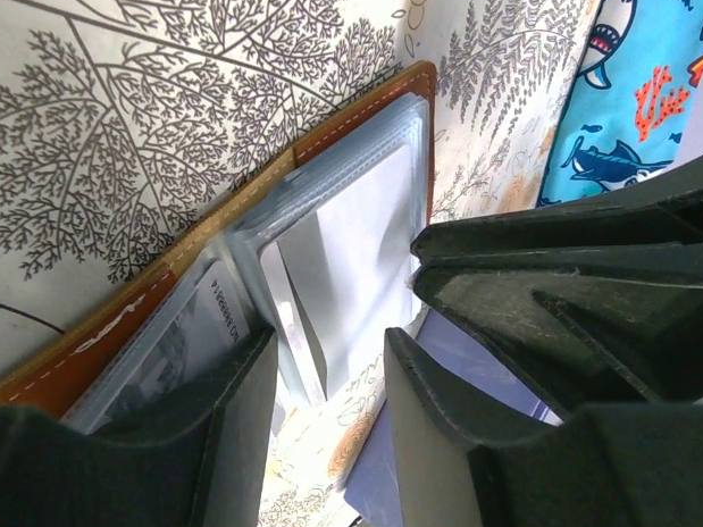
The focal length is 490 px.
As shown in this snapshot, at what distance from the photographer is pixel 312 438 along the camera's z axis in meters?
0.223

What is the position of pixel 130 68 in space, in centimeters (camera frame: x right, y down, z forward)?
(-3.8, -3.3, 8.3)

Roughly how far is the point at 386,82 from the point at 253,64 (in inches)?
1.99

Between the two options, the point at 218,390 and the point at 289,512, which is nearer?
the point at 218,390

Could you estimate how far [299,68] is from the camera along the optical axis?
0.115 meters

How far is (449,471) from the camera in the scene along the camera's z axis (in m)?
0.065

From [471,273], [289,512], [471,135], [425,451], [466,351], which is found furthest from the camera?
[466,351]

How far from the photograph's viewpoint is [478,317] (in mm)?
152

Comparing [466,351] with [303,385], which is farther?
[466,351]

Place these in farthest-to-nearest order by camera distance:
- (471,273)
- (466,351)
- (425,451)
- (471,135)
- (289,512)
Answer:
(466,351) → (289,512) → (471,135) → (471,273) → (425,451)

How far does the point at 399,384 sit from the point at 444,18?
4.60 inches

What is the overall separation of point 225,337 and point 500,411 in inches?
2.76

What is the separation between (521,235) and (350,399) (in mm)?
123

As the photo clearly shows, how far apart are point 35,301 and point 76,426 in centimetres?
2.5

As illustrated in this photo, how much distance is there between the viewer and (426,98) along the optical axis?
0.162 meters

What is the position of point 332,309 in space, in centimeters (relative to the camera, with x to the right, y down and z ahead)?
(-0.6, 1.4, 14.6)

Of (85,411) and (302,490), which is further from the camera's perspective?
(302,490)

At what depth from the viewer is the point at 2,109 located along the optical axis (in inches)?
2.77

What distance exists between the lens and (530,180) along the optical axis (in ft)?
1.077

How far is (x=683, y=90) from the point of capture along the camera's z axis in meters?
0.311

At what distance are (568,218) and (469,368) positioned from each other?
12.7 centimetres

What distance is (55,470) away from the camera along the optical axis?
37mm

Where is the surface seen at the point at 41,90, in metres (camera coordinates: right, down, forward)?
(-0.048, -0.027, 0.073)
